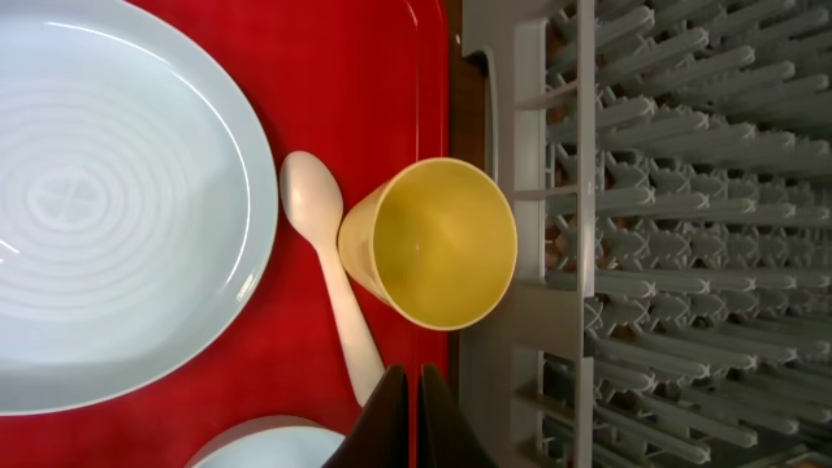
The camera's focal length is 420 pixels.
Aligning the fingers with the red tray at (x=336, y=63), as seen in the wrist camera, takes a vertical move of 54 millimetres up.
The horizontal offset in the image from the tool tip to the yellow cup is 8 millimetres right.
The lateral shift required before the jaws line up with the red tray is 48 millimetres left.
The lateral move that lines the hand up with the white spoon is 59 millimetres left.
The red tray has a depth from the camera of 253 millimetres.
